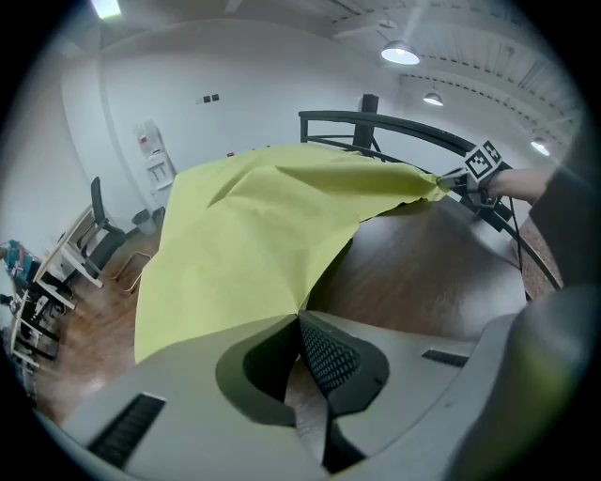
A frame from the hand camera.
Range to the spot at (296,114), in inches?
About 76.3 inches.
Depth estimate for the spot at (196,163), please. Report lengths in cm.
About 162.5 centimetres.
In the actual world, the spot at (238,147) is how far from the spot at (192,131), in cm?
About 70.8 centimetres.
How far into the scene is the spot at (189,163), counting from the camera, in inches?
About 61.3 inches.
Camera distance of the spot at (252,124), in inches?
About 67.8 inches.
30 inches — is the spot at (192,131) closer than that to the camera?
No.
